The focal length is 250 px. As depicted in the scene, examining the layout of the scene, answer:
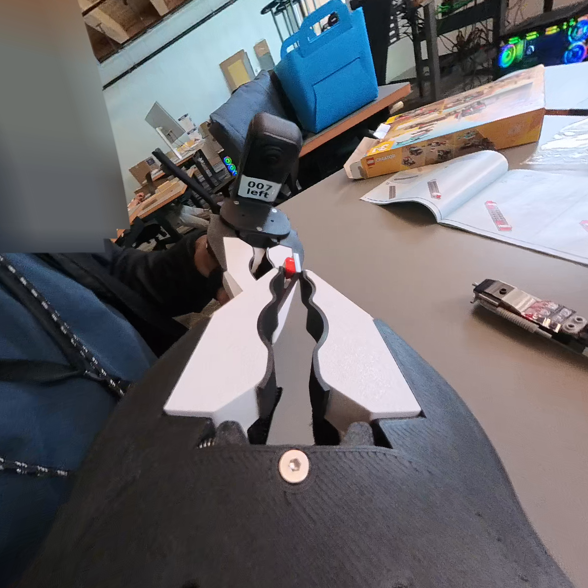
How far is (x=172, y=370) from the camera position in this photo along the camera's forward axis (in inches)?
2.91

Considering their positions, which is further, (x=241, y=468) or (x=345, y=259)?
(x=345, y=259)

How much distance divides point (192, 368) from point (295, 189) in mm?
1052

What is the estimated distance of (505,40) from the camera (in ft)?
5.874

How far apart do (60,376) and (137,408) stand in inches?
8.11

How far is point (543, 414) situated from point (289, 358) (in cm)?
21.5

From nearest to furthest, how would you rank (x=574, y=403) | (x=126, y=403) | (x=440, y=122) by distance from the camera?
1. (x=126, y=403)
2. (x=574, y=403)
3. (x=440, y=122)

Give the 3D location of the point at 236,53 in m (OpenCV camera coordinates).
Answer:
(-1.104, -4.621, 4.839)

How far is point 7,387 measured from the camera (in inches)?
6.95

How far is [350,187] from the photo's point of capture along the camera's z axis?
0.540 m

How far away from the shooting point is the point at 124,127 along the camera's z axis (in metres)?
4.850

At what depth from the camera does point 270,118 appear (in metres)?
0.204

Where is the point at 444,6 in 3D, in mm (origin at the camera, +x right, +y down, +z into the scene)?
(1096, -2091, 1821)

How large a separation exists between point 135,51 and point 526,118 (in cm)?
683.0

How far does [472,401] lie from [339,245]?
0.907 feet

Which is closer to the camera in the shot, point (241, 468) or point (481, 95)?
point (241, 468)

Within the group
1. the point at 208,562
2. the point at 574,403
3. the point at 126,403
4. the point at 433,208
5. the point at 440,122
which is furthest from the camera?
the point at 440,122

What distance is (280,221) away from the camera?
262mm

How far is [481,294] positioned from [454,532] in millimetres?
233

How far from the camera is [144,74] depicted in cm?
466.7

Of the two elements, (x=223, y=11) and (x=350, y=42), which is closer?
(x=350, y=42)

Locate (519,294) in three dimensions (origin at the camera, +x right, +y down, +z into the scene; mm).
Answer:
(187, 0, 209)

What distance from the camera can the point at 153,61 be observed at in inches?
182.47
